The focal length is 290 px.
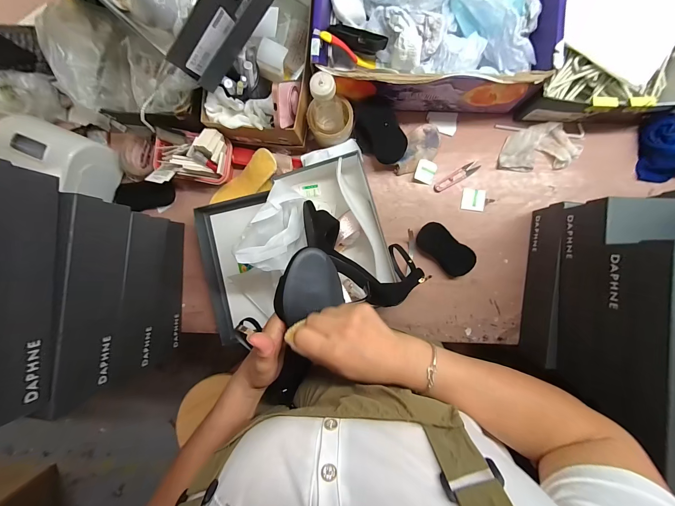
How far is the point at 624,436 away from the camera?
26.2 cm

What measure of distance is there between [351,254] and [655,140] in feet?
2.032

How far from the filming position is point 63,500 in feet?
4.134

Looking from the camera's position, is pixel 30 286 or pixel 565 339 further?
pixel 565 339

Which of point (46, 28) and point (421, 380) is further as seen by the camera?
point (46, 28)

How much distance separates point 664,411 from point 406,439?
0.325 metres

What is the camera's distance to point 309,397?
350 millimetres

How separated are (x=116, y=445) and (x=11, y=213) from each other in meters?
1.543

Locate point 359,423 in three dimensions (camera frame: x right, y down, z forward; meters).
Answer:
(0.019, 0.149, 0.251)

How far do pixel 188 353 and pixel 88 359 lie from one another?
3.926ft

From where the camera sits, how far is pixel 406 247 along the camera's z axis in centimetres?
61.8

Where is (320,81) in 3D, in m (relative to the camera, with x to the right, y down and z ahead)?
(-0.027, -0.269, 0.449)

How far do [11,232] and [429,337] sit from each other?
0.668m

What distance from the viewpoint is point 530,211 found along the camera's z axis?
59.8 cm

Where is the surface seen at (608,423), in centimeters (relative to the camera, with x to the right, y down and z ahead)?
(25.6, 16.1, 27.2)

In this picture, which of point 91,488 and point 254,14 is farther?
point 91,488

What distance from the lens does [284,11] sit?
571 mm

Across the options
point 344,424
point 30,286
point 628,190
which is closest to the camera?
point 344,424

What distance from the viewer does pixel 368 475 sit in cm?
21.1

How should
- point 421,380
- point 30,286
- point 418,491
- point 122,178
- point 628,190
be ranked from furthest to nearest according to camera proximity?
point 122,178 → point 628,190 → point 30,286 → point 421,380 → point 418,491

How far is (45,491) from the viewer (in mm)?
1244

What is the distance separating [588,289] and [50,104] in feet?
3.657

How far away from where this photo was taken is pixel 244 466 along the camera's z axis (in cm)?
23.7
